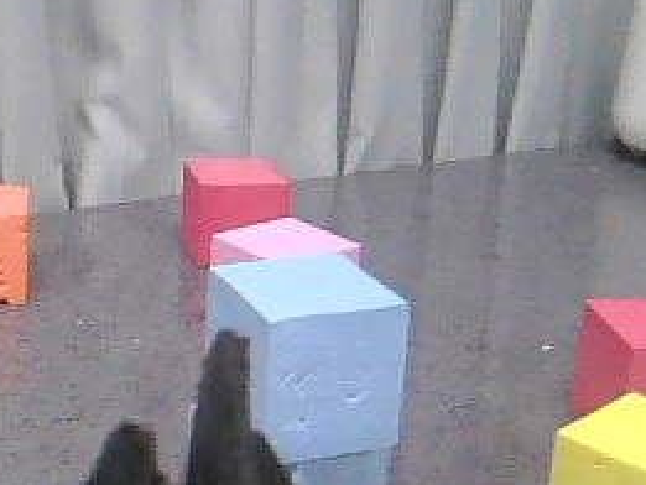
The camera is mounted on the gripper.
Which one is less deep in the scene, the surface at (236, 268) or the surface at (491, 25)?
the surface at (236, 268)
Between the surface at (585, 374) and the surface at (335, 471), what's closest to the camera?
the surface at (335, 471)
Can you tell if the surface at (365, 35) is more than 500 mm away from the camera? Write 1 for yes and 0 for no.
1
